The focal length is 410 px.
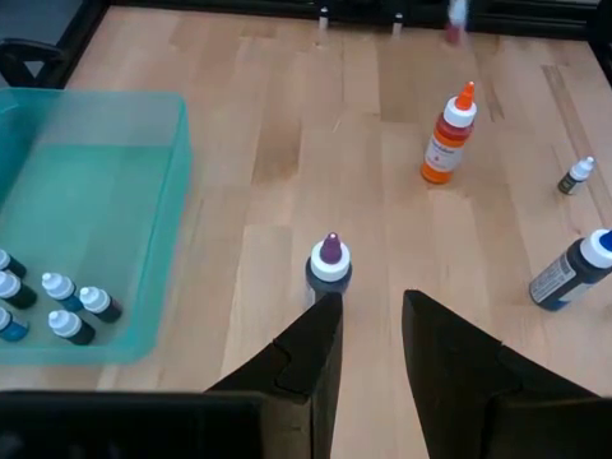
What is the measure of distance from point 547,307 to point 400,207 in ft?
0.551

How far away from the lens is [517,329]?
1.161 ft

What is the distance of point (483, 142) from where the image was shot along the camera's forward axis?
0.480 meters

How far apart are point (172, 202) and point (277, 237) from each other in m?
0.102

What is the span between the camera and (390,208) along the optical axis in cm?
42.5

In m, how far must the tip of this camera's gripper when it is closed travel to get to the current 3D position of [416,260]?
0.297

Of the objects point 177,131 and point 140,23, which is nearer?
point 177,131

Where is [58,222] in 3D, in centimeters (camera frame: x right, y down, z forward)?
(-23.7, -0.7, 41.1)

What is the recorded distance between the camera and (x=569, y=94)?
532 mm

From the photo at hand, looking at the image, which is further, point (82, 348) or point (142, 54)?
point (142, 54)

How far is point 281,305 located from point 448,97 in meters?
0.350

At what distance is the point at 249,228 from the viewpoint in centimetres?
41.1

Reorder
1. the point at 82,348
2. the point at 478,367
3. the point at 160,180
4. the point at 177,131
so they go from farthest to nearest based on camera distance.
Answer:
the point at 160,180, the point at 177,131, the point at 82,348, the point at 478,367

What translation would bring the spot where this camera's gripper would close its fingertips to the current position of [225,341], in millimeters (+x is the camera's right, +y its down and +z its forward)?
(-85, 73, 241)

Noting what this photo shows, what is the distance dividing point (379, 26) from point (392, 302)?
438mm

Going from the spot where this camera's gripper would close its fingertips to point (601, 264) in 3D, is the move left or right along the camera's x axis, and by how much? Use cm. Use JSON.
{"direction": "right", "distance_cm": 20.6}

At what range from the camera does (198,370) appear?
336 millimetres

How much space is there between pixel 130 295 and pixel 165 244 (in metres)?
0.055

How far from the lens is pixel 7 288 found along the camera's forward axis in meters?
0.337

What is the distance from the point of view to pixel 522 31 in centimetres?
59.9

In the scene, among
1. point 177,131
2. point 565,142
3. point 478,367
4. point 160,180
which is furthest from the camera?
point 565,142

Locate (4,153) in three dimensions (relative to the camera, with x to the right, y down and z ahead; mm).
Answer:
(-296, -75, 425)

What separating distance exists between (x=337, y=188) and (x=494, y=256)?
0.174m

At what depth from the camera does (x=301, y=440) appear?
49mm

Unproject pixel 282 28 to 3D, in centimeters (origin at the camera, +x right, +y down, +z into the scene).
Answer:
(-3.3, -28.8, 59.5)

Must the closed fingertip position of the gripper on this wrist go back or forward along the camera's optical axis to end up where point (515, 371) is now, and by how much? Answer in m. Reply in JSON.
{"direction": "back", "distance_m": 0.047}

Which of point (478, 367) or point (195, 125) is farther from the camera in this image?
point (195, 125)
